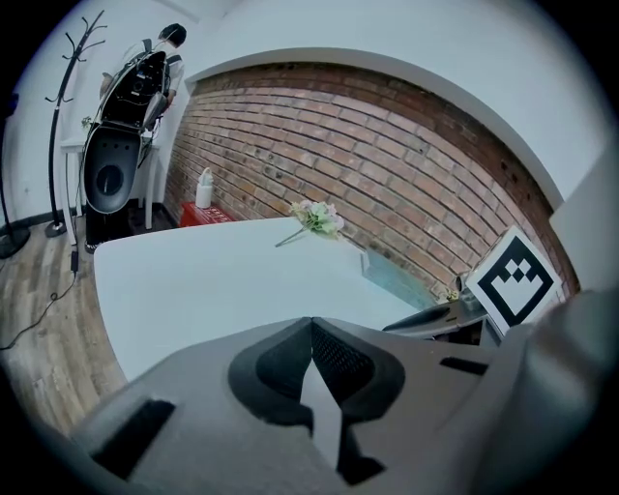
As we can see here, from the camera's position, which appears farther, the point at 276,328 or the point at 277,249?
the point at 277,249

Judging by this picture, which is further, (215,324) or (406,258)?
(406,258)

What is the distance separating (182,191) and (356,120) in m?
1.38

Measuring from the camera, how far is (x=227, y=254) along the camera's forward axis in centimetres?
18.9

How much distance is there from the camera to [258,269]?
0.643 feet

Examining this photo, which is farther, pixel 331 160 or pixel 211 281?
pixel 331 160

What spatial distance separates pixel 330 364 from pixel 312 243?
0.31 m

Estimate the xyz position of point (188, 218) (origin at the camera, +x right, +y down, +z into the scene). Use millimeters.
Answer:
(-640, -152, 632)

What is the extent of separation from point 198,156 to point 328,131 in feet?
3.17

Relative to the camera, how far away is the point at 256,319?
0.13 meters

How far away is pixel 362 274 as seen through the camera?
1.128ft

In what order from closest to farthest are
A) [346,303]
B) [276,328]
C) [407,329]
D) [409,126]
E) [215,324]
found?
[276,328] < [215,324] < [407,329] < [346,303] < [409,126]

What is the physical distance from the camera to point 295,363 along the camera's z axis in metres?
0.08

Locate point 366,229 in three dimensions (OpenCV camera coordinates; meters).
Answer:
(0.214, -0.065, 0.530)

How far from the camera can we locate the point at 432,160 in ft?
1.26

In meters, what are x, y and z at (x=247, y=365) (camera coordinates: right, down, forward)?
(-0.024, 0.047, 0.045)

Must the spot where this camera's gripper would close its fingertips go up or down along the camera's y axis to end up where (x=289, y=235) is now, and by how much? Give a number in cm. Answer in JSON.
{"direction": "up", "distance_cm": 8.1}

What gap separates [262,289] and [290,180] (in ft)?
1.82

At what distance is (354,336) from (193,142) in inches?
58.56

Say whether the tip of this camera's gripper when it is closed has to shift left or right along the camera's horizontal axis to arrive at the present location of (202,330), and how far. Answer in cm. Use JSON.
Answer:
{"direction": "left", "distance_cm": 9.7}

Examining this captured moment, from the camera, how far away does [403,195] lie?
45.4cm

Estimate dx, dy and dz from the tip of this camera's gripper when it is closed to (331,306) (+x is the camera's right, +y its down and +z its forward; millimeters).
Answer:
(23, 32, 87)

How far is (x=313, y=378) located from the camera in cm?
10.2

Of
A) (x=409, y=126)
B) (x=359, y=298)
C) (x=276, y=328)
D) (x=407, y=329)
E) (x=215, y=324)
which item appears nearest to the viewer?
(x=276, y=328)

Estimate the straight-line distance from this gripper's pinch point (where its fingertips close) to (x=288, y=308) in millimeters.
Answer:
64

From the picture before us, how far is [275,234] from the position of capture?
315 mm

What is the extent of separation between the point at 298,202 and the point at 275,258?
428 mm
